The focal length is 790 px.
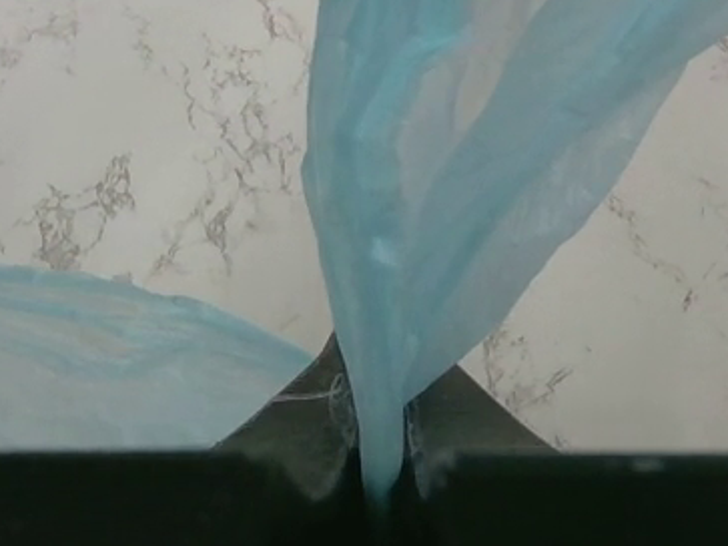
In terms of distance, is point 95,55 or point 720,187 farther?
point 95,55

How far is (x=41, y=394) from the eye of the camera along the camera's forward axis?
427mm

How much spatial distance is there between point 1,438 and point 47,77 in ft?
0.94

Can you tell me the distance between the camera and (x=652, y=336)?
417mm

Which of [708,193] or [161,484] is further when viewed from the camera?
[708,193]

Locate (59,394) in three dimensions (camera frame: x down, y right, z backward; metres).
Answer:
(0.063, -0.160, -0.426)

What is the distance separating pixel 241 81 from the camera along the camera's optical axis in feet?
1.82

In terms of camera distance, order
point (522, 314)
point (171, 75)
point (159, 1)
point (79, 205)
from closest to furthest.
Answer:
point (522, 314)
point (79, 205)
point (171, 75)
point (159, 1)

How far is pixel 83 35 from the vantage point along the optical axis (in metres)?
0.60

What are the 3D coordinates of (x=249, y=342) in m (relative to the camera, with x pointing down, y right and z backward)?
(0.037, -0.062, -0.439)

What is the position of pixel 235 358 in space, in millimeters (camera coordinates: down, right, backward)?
(45, -69, -432)

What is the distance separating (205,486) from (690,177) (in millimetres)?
484

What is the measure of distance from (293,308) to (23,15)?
367mm

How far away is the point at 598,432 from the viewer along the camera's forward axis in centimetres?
39.5

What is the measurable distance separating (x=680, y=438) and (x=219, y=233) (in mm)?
283

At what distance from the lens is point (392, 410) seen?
0.09 m

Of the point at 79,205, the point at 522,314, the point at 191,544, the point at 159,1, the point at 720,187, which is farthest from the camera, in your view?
the point at 159,1

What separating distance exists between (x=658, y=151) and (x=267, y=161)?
0.25m

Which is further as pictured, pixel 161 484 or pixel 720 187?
pixel 720 187

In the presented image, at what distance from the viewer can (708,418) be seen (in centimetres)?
39.2

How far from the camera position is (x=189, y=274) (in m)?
0.47

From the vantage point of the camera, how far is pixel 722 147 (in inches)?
18.77
